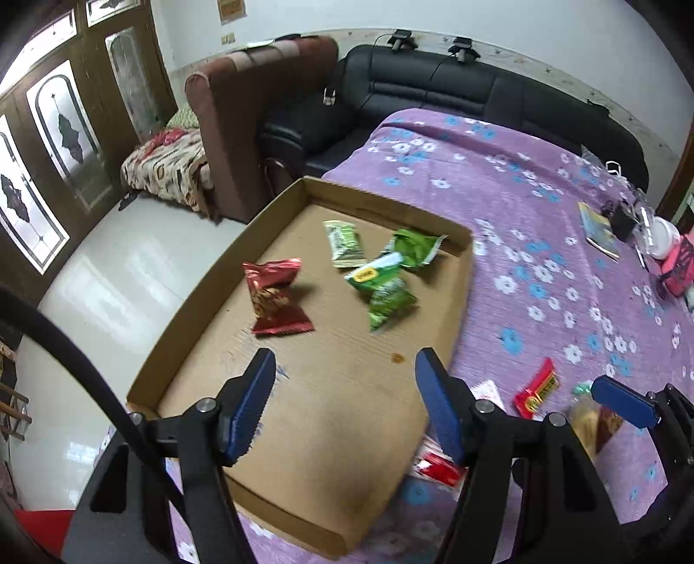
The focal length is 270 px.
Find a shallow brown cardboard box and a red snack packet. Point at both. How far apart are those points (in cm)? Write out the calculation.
Shallow brown cardboard box: pixel (343, 420), depth: about 18.1 cm
Red snack packet: pixel (268, 280), depth: about 20.6 cm
Offset in the image plane: about 12.0 cm
Depth offset = 20.6 - 18.1 = 2.5 cm
Straight-line distance = sqrt(offset in the image plane^2 + depth offset^2) = sqrt(12.0^2 + 2.5^2) = 12.3 cm
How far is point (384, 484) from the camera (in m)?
0.140
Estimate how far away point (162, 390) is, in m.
0.183
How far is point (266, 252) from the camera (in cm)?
27.0
